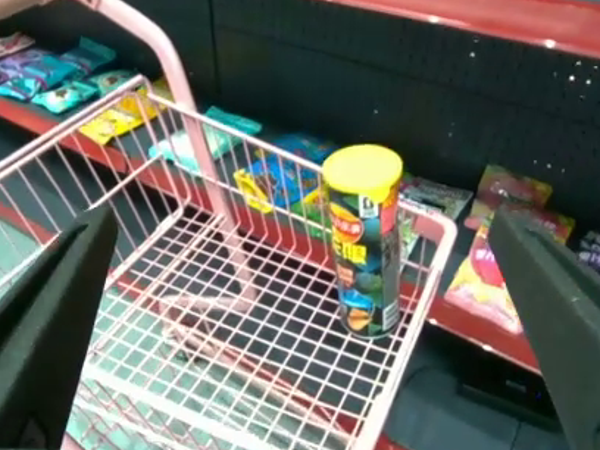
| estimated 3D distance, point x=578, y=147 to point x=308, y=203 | 432mm |
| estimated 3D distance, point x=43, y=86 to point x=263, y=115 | 541mm |
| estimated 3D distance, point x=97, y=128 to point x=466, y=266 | 754mm |
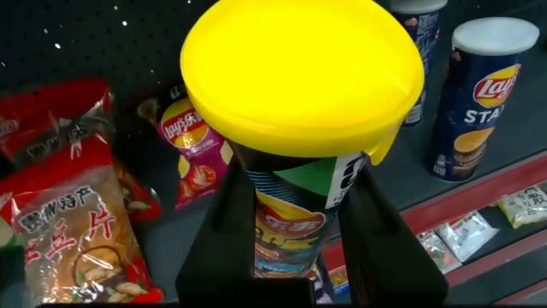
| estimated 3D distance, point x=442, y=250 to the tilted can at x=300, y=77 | 822mm |
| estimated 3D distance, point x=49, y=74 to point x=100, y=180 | 188mm |
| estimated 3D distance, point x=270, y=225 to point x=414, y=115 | 444mm |
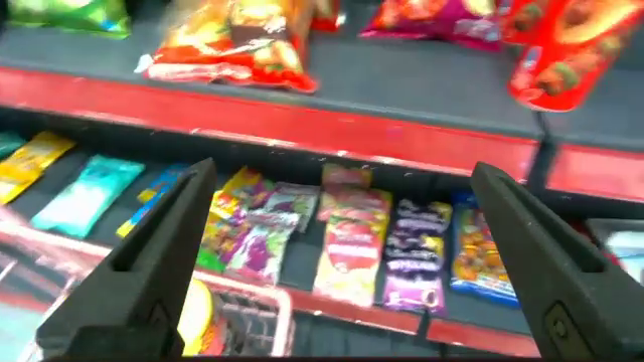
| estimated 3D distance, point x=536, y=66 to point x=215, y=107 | 302mm |
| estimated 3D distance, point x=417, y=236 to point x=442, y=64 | 392mm |
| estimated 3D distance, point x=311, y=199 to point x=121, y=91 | 457mm |
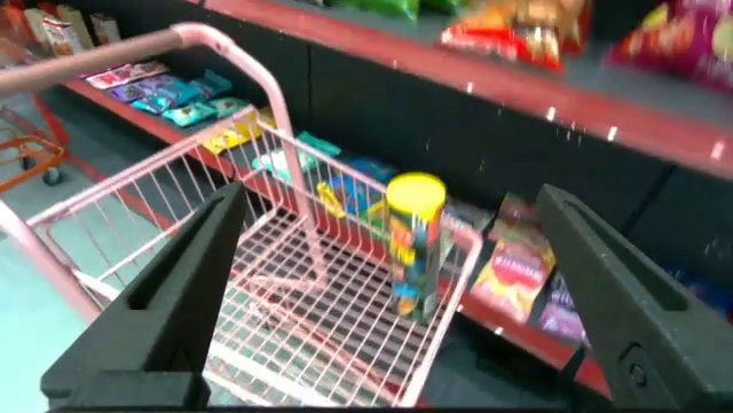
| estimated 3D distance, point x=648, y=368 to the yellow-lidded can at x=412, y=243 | 375mm |
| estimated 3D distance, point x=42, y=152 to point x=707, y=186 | 2231mm |
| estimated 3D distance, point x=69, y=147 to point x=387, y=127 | 1532mm |
